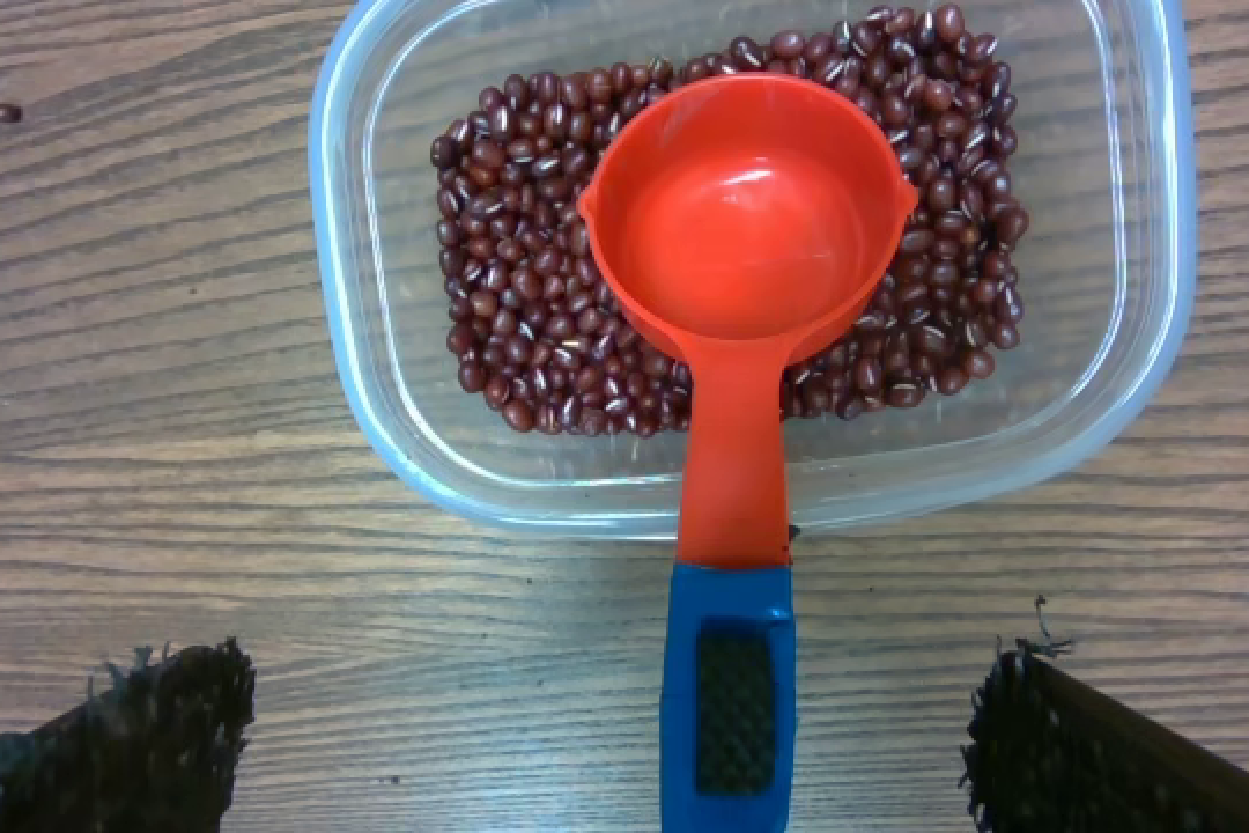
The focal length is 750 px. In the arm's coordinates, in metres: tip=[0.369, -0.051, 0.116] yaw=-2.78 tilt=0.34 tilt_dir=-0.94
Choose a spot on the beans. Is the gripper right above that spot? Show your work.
Beans: at (514, 257)
Where the gripper would land: (662, 492)
Offset right in the picture: about -0.034 m
Offset up in the picture: about 0.063 m
Picture right, in the arm's axes = (cos(yaw), sin(yaw)) = (cos(-2.78), sin(-2.78)) = (-0.935, -0.354)
Picture up, in the arm's axes = (-sin(yaw), cos(yaw)) = (0.354, -0.935)
Move = offset right * picture right + offset up * picture up = -0.034 * (-0.935, -0.354) + 0.063 * (0.354, -0.935) = (0.054, -0.047) m
New position = tip + move = (0.369, -0.051) + (0.054, -0.047) = (0.423, -0.098) m
Distance to move = sqrt(0.054^2 + (-0.047)^2) = 0.072 m
Lined up (within 0.02 m)? 0.072 >= 0.02, so no
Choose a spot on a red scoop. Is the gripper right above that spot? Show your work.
Red scoop: at (755, 232)
Where the gripper would land: (662, 492)
Offset right in the picture: about 0.022 m
Offset up in the picture: about 0.067 m
Picture right, in the arm's axes = (cos(yaw), sin(yaw)) = (cos(-2.78), sin(-2.78)) = (-0.935, -0.354)
Picture up, in the arm's axes = (-sin(yaw), cos(yaw)) = (0.354, -0.935)
Move = offset right * picture right + offset up * picture up = 0.022 * (-0.935, -0.354) + 0.067 * (0.354, -0.935) = (0.003, -0.070) m
New position = tip + move = (0.369, -0.051) + (0.003, -0.070) = (0.372, -0.121) m
Distance to move = sqrt(0.003^2 + (-0.070)^2) = 0.070 m
Lined up (within 0.02 m)? 0.070 >= 0.02, so no
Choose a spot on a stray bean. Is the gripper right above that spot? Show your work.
Stray bean: at (3, 107)
Where the gripper would land: (662, 492)
Offset right in the picture: about -0.204 m
Offset up in the picture: about 0.114 m
Picture right, in the arm's axes = (cos(yaw), sin(yaw)) = (cos(-2.78), sin(-2.78)) = (-0.935, -0.354)
Picture up, in the arm's axes = (-sin(yaw), cos(yaw)) = (0.354, -0.935)
Move = offset right * picture right + offset up * picture up = -0.204 * (-0.935, -0.354) + 0.114 * (0.354, -0.935) = (0.231, -0.034) m
New position = tip + move = (0.369, -0.051) + (0.231, -0.034) = (0.600, -0.085) m
Distance to move = sqrt(0.231^2 + (-0.034)^2) = 0.233 m
Lined up (within 0.02 m)? 0.233 >= 0.02, so no
